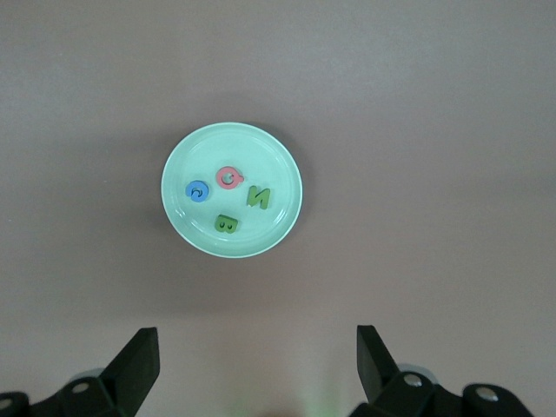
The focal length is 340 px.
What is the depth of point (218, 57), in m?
0.441
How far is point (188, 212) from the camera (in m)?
0.500
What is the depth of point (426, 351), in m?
0.593
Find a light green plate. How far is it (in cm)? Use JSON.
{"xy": [241, 147], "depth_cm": 47.4}
